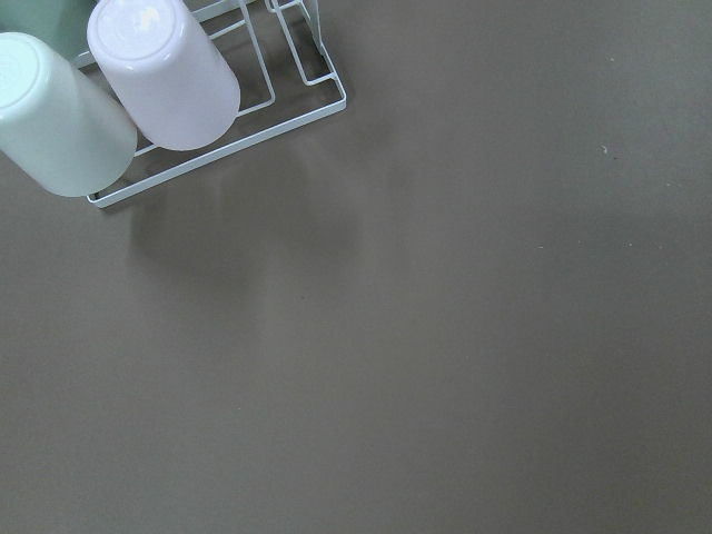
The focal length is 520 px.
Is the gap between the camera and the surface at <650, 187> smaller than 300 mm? No
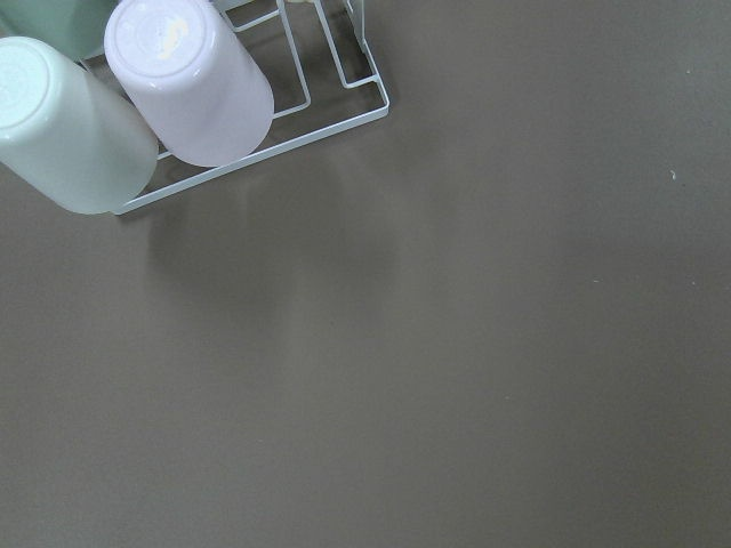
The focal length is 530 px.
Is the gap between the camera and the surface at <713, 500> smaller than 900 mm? Yes
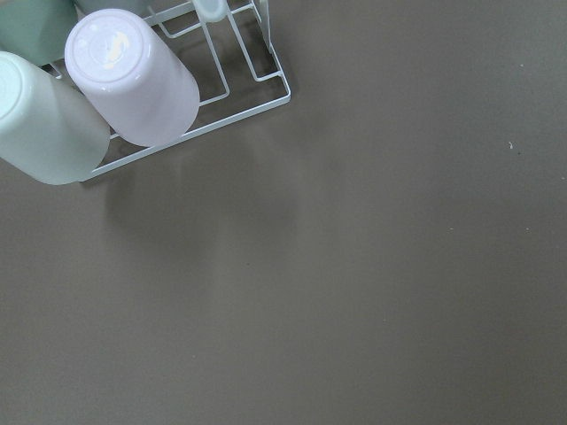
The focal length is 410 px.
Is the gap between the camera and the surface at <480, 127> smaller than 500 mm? Yes
